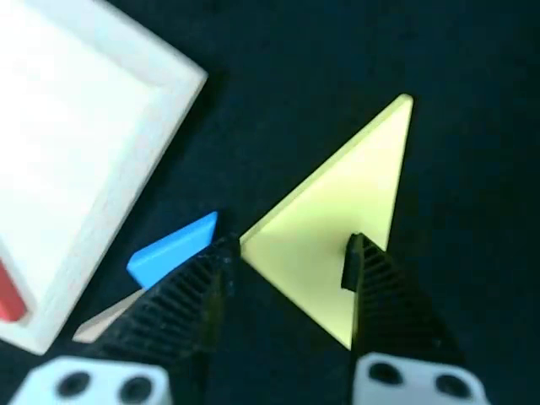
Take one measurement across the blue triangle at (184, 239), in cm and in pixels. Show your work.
Physical size: about 3.7 cm
Endpoints: (133, 277), (217, 216)
Size in pixels = sqrt((217 - 133)^2 + (277 - 216)^2) = 104 px
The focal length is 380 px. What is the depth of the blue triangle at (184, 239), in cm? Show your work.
Distance from the camera = focal length * physical size / size in pixels = 380 * 3.7 / 104 = 13.5 cm
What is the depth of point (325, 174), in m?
0.123
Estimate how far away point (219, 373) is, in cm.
15.8
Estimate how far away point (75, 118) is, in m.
0.112
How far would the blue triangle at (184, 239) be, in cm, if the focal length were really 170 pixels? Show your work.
Distance from the camera = focal length * physical size / size in pixels = 170 * 3.7 / 104 = 6.0 cm
